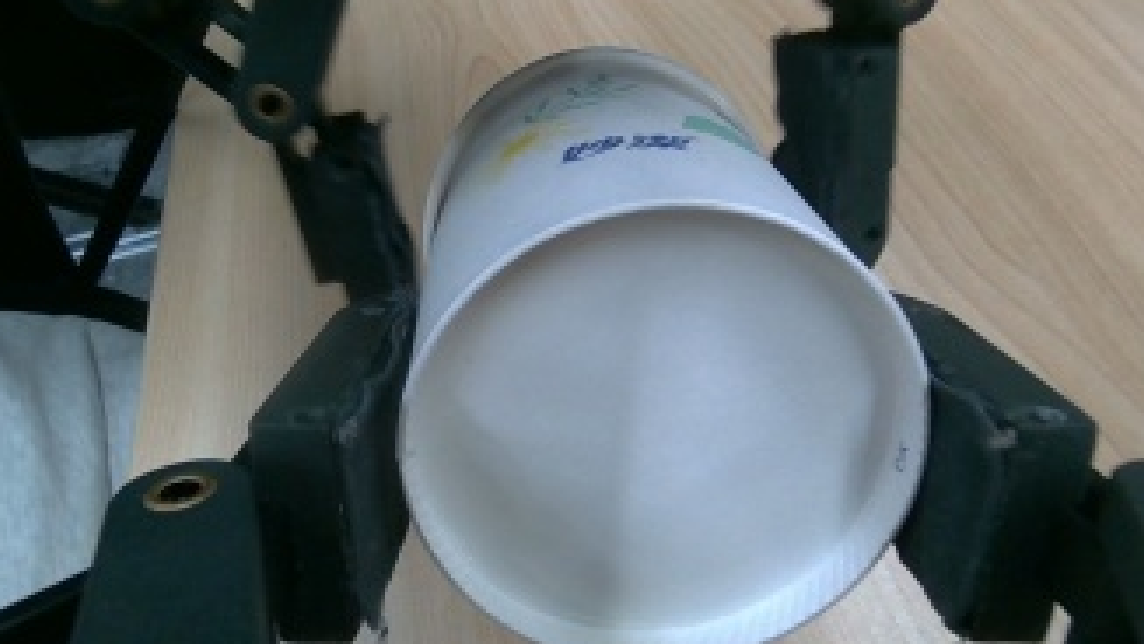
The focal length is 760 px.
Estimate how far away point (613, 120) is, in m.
0.086
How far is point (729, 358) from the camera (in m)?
0.075
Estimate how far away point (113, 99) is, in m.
1.112
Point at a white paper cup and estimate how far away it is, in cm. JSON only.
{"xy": [669, 400], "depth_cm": 7.6}
